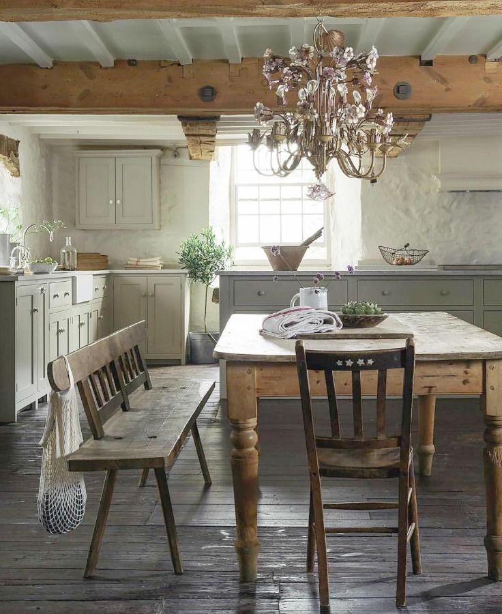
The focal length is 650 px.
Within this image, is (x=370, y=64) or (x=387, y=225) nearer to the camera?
(x=370, y=64)

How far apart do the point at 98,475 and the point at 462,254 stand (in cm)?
459

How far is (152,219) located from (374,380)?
5.79m

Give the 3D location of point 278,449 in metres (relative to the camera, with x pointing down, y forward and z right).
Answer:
(0.91, 4.14, 0.18)

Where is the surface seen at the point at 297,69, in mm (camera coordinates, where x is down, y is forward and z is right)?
(-1157, 3154, 225)

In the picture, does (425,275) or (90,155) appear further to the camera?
(90,155)

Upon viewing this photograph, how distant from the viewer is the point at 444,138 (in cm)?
649

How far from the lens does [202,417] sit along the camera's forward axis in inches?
199

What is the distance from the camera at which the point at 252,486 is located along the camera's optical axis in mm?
2449

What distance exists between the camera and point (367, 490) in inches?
133

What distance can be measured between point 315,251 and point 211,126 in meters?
2.89

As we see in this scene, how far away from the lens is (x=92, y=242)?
8.16 meters

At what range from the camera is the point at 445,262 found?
6727 mm

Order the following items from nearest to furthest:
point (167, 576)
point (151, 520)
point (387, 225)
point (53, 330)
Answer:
point (167, 576) < point (151, 520) < point (53, 330) < point (387, 225)

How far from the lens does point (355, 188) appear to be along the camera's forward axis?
278 inches

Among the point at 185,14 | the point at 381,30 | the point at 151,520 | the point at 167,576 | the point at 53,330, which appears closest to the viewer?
the point at 167,576

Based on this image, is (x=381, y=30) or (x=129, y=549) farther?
(x=381, y=30)

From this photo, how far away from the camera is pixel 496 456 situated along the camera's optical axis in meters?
2.47

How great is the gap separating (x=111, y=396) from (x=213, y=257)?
4.51 meters

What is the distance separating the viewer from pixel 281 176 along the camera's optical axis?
3.62m

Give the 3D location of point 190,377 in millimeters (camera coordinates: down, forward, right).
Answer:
(735, 6723, -628)

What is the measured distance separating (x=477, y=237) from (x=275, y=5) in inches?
158

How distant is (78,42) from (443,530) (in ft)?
13.5
